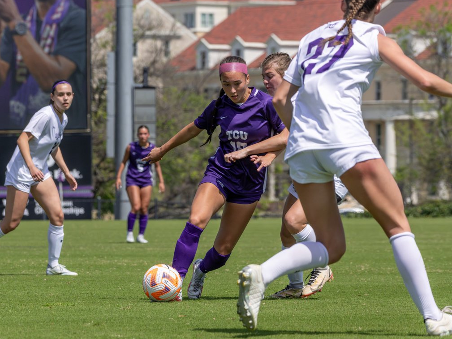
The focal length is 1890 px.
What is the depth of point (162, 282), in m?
14.898
